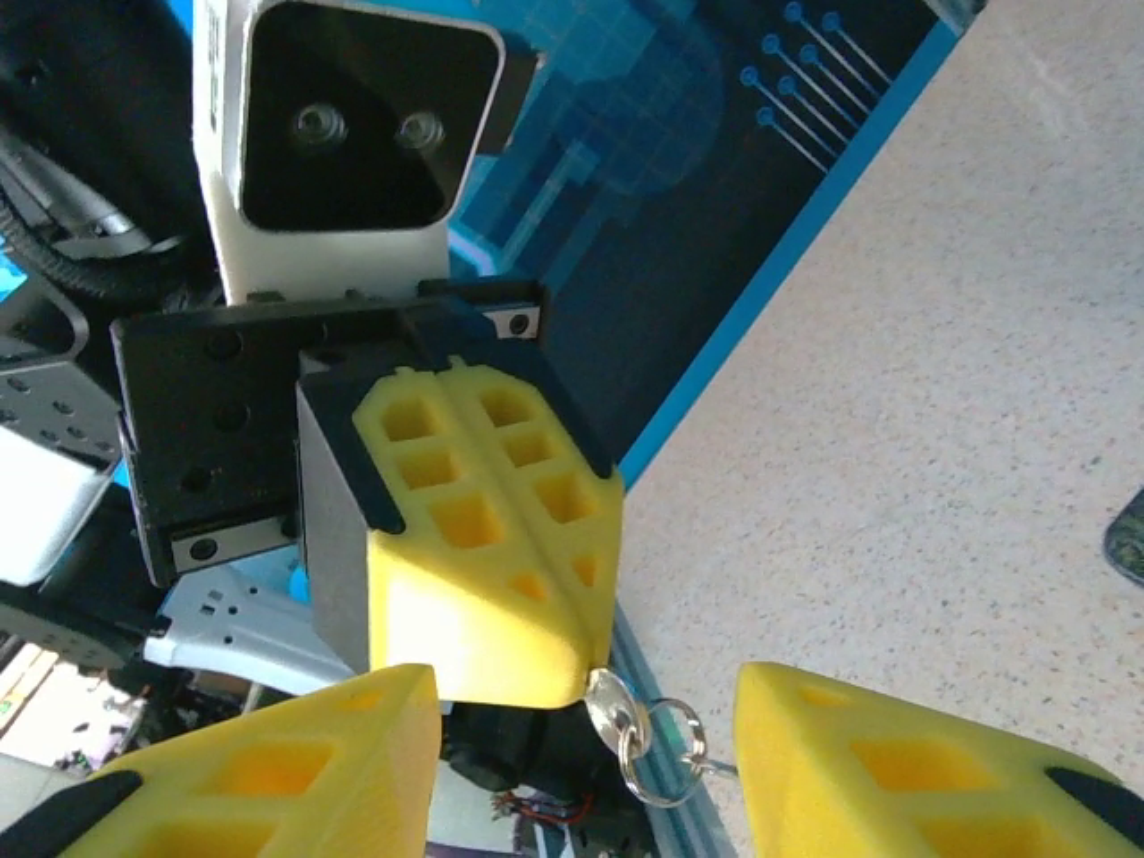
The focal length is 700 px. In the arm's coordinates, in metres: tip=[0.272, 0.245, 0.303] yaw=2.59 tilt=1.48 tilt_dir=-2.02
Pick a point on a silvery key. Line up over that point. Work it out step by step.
Silvery key: pixel (621, 712)
Where the gripper would land: below the picture
Offset right in the picture ≈ -0.008 m
Offset up in the picture ≈ 0.007 m
Picture right, in the arm's axes = (cos(yaw), sin(yaw)) = (cos(2.59), sin(2.59)) = (-0.852, 0.524)
Picture up, in the arm's axes = (-sin(yaw), cos(yaw)) = (-0.524, -0.852)
Move = offset right · picture right + offset up · picture up = -0.008 · (-0.852, 0.524) + 0.007 · (-0.524, -0.852) = (0.003, -0.010) m
Goal = tip + move = (0.272, 0.245) + (0.003, -0.010) = (0.275, 0.235) m
Distance to move = √(0.003² + (-0.010)²) = 0.010 m
Lined up to begin with (within 0.02 m)? 0.010 < 0.02, so yes
